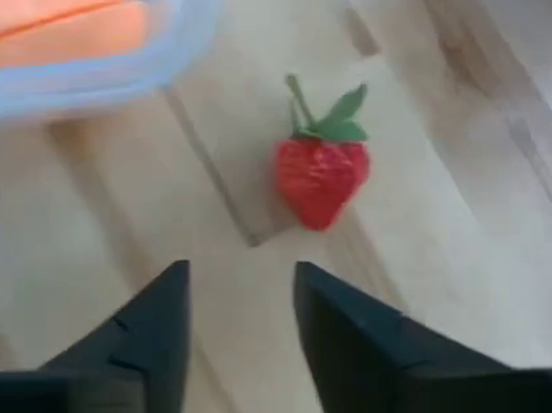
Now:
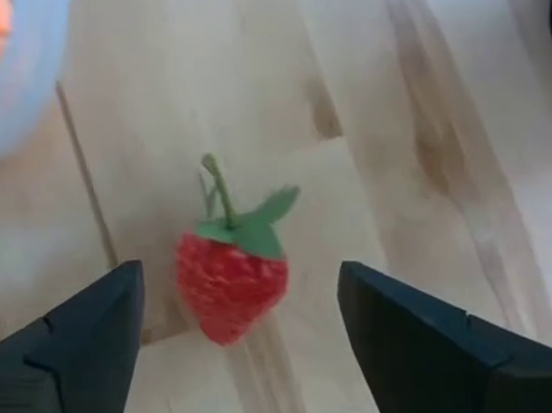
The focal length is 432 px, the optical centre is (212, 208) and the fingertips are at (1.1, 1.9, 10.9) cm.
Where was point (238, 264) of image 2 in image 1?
[333, 152]
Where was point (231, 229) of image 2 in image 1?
[315, 131]
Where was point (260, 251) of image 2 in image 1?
[346, 139]
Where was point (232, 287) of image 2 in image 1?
[330, 173]
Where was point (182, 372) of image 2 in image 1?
[291, 262]
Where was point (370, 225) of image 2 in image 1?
[417, 121]
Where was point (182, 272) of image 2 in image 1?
[285, 172]
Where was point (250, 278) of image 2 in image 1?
[345, 160]
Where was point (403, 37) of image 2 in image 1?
out of view
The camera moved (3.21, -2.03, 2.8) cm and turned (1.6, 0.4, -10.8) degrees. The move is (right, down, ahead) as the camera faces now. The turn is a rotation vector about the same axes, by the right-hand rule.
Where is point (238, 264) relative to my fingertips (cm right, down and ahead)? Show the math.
Same point in image 1: (333, 152)
Lens distortion: small
With the camera's turn undone = (333, 152) rotated by (-1.6, -0.4, 10.8) degrees = (337, 187)
Disparity in x = 337 - 238 = 99 px
Pixels from centre = 337 - 212 = 125 px
Depth = (focal length × move right - pixels from centre × move ahead) / disparity = (432 × 3.21 - 125 × 2.8) / 99 = (1386.72 - 350) / 99 = 1036.72 / 99 = 10.5 cm
Right of the camera = (x - centre x) × depth / focal length = (238 - 212) × 10.5 / 432 = 0.6 cm
Down from the camera = (y - centre y) × depth / focal length = (264 - 208) × 10.5 / 432 = 1.4 cm
Offset = (right, down, depth) - fingertips = (0.6, 1.4, 10.5) - (1.1, 1.9, 10.9) = (-0.5, -0.5, -0.4) cm
Is that point where the fingertips would close? yes
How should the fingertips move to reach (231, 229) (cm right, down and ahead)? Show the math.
Same point in image 1: (315, 131)
Lens distortion: small
With the camera's turn undone = (315, 131) rotated by (-1.6, -0.4, 10.8) degrees = (323, 164)
Disparity in x = 323 - 231 = 92 px
Pixels from centre = 323 - 212 = 111 px
Depth = (focal length × move right - pixels from centre × move ahead) / disparity = (432 × 3.21 - 111 × 2.8) / 92 = (1386.72 - 310.8) / 92 = 1075.92 / 92 = 11.7 cm
Right of the camera = (x - centre x) × depth / focal length = (231 - 212) × 11.7 / 432 = 0.5 cm
Down from the camera = (y - centre y) × depth / focal length = (229 - 208) × 11.7 / 432 = 0.6 cm
Offset = (right, down, depth) - fingertips = (0.5, 0.6, 11.7) - (1.1, 1.9, 10.9) = (-0.6, -1.3, 0.8) cm
Is that point where the fingertips would close? maybe
